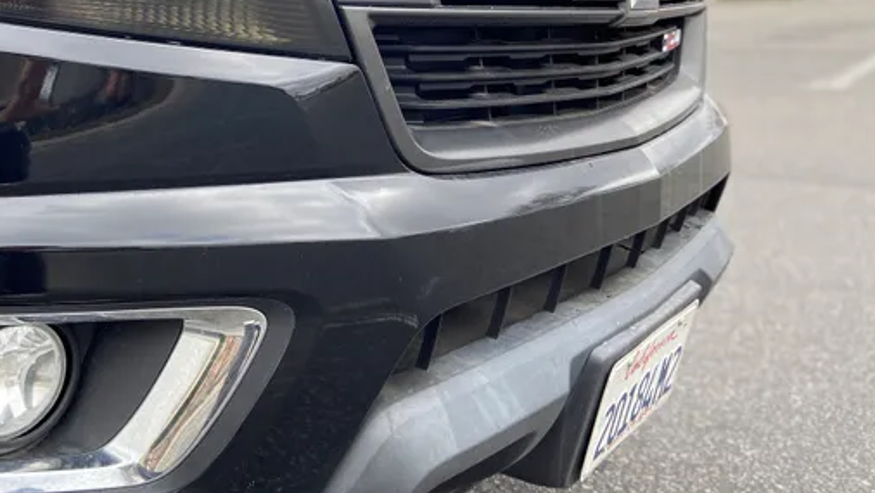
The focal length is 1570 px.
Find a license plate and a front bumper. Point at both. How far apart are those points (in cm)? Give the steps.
License plate: pixel (637, 388), depth ~ 202.4 cm
Front bumper: pixel (165, 249), depth ~ 150.8 cm
Difference across the image ~ 61.0 cm
Depth difference = 202.4 - 150.8 = 51.6 cm
Total distance = sqrt(difference across the image**2 + depth difference**2) = sqrt(61.0**2 + 51.6**2) = 79.9 cm
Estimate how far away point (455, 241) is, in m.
1.642
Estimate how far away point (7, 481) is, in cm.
154.9
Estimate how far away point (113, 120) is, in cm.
150.8
